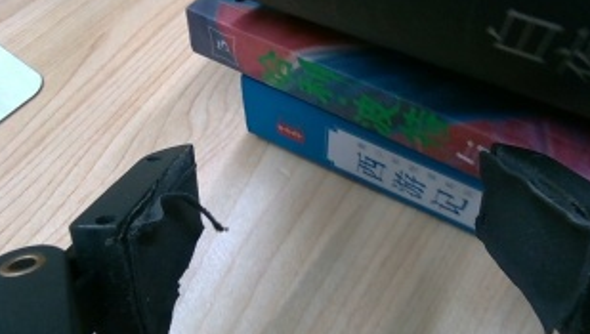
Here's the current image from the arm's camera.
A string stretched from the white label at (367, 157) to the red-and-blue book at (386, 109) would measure 2.5 centimetres.
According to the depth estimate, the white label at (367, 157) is 13.2 centimetres from the camera.
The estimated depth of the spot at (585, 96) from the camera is 7.5 centimetres.
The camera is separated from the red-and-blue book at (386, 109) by 11.0 centimetres.
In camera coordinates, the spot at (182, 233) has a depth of 9.2 centimetres.
